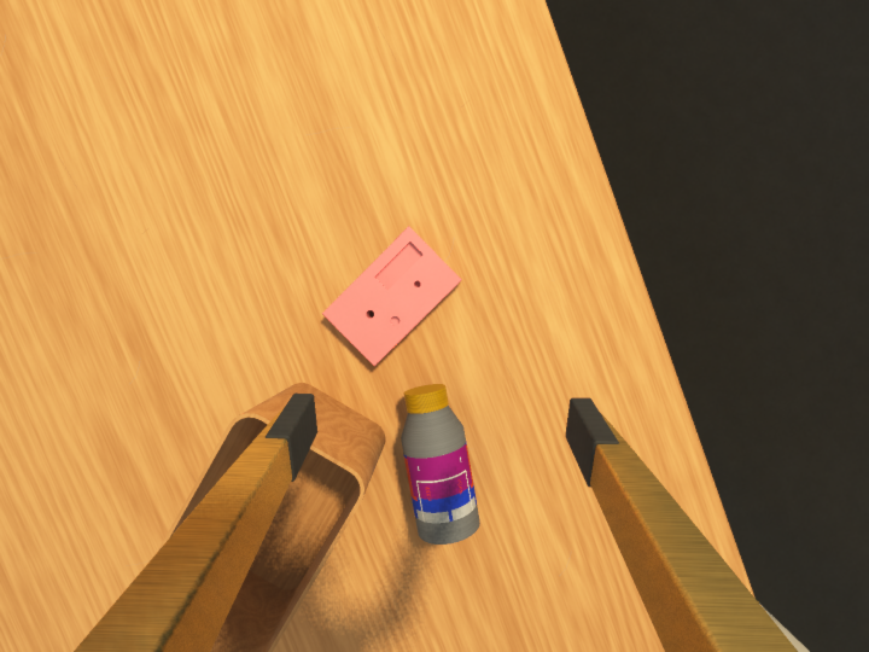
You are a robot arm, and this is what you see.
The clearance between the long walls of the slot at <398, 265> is 0.013 m.
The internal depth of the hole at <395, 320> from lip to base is 0.003 m.
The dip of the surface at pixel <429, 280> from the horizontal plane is 0 degrees.
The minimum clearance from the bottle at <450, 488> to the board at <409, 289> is 0.029 m.
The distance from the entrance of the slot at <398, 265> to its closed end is 0.004 m.
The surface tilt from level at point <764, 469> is 90 degrees.
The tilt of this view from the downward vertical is 4 degrees.
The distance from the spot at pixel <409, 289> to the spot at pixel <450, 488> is 0.139 m.
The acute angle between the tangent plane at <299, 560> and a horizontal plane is 0 degrees.
